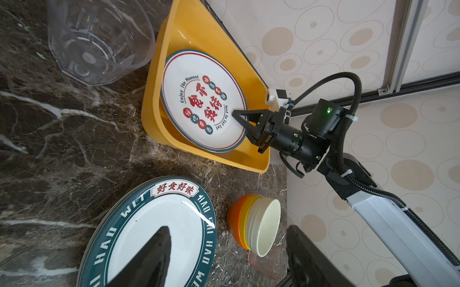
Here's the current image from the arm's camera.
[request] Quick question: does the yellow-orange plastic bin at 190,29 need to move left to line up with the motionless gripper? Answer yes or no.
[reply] No.
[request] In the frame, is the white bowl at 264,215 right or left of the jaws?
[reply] Right.
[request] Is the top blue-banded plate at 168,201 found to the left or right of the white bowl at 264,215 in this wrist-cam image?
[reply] Left.
